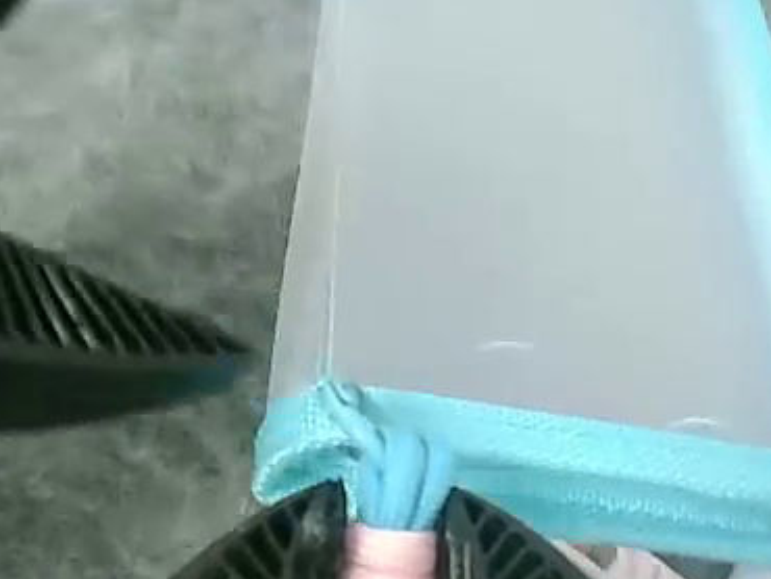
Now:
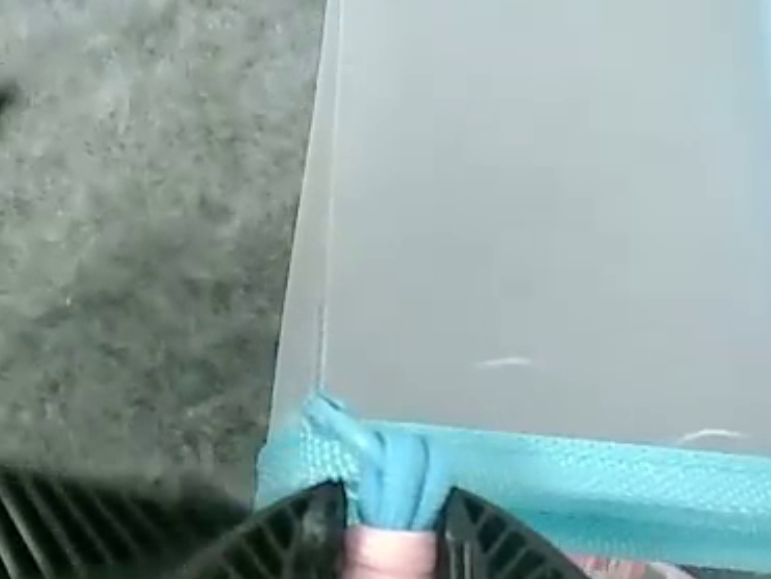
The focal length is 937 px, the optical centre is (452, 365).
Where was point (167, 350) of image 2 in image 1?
hidden
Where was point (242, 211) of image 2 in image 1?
[232, 182]
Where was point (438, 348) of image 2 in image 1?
[411, 318]
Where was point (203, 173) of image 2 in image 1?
[195, 145]
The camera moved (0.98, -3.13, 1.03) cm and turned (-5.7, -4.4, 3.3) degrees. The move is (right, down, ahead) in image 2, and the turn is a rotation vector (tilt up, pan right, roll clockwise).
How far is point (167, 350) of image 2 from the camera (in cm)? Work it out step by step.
In image 1: hidden, so can't triangulate
Depth ≈ 22.8 cm
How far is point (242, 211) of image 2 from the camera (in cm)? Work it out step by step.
In image 1: (232, 182)
Lens distortion: small
Corrected for the turn = (232, 182) rotated by (5.7, 4.4, -3.3) degrees = (290, 98)
Shift in y = 98 − 211 = -113 px
Pixels from centre = 98 − 365 = -267 px
Depth = (focal length × move down − pixels from centre × move ahead) / shift = (937 × (-3.13) − (-267) × 1.03) / (-113) = (-2932.81 − (-275.01)) / (-113) = -2657.8 / (-113) = 23.5 cm
